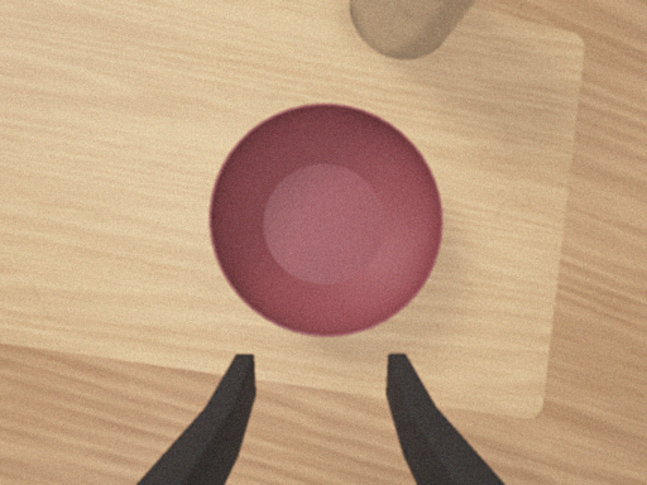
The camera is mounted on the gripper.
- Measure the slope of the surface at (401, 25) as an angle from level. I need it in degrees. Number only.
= 87
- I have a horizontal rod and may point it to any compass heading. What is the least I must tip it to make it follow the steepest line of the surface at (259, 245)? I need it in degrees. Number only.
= 34
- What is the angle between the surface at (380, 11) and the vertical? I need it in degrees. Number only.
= 3
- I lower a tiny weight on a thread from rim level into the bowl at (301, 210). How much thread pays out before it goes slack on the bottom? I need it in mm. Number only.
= 25
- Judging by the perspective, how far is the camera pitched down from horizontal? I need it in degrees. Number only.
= 84
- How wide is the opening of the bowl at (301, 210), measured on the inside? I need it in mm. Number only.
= 111
